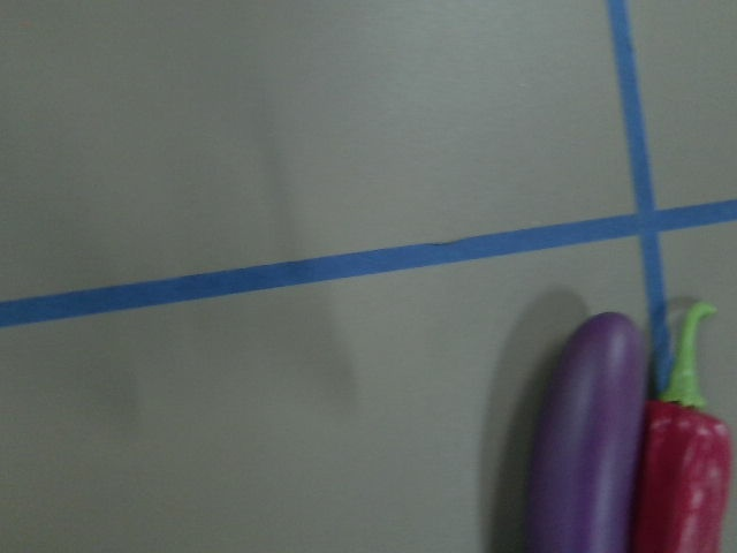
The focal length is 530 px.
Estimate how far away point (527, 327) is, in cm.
24.0
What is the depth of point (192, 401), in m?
0.22
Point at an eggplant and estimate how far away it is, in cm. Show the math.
Pixel: (590, 425)
Opposite edges: (537, 428), (641, 440)
Apparent span = sqrt((641 - 537)**2 + (440 - 428)**2) = 105 px
Actual span ~ 4.3 cm
Distance = focal length * actual span / apparent span = 530 * 4.3 / 105 = 21.7 cm
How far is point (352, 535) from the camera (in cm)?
22.9
